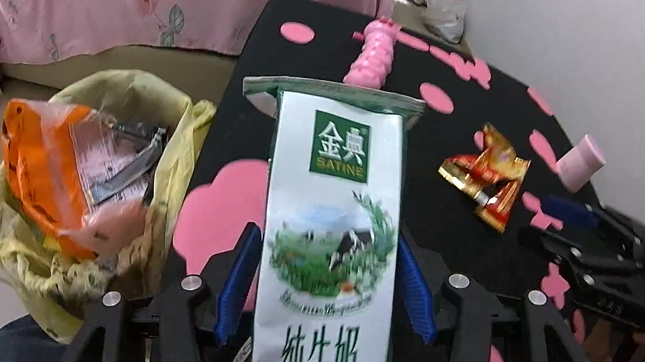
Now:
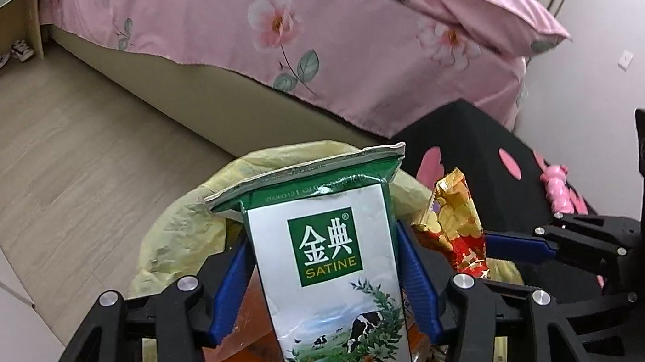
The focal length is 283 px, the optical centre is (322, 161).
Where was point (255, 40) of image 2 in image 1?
[136, 14]
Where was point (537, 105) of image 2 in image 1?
[482, 5]
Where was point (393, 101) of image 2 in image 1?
[247, 21]
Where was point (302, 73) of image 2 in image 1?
[174, 26]
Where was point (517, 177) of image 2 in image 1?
[303, 41]
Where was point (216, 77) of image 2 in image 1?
[121, 54]
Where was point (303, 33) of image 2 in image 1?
out of view
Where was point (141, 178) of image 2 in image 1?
hidden
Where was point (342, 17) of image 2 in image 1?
out of view
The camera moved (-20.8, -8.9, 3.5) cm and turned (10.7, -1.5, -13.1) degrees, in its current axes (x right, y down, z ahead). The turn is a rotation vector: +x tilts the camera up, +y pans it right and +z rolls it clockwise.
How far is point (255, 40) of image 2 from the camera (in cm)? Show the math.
Match in image 1: (136, 14)
Lens distortion: too large to triangulate
Depth ~ 52.2 cm
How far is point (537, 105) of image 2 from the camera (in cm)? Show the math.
Match in image 1: (482, 5)
Lens distortion: too large to triangulate
Depth ~ 142.8 cm
